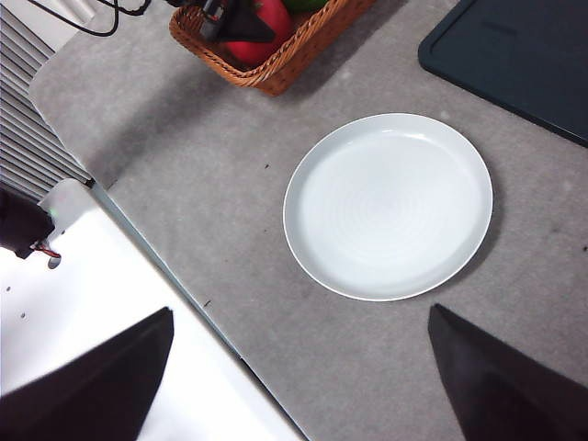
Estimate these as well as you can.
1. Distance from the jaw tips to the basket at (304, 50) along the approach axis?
around 39.4 cm
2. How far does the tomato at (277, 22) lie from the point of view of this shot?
around 47.2 cm
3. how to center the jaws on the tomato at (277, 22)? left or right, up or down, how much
left 2.8 cm; up 11.0 cm
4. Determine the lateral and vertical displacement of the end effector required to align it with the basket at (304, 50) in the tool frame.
right 0.4 cm; up 8.0 cm
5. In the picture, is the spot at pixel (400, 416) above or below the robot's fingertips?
below
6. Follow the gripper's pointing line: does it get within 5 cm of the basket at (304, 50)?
no
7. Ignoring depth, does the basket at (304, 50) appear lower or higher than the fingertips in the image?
higher
